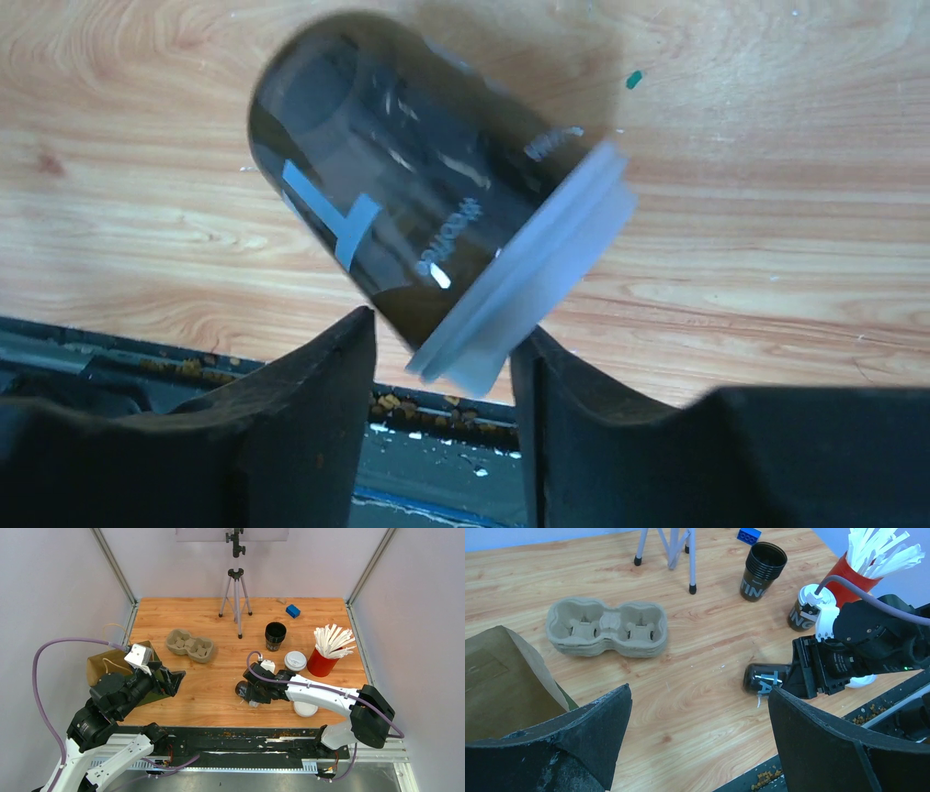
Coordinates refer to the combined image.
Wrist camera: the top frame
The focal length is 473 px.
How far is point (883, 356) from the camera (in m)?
0.174
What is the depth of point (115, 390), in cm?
33.1
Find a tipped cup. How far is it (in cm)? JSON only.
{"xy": [406, 211], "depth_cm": 11.0}
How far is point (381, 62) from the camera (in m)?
0.120
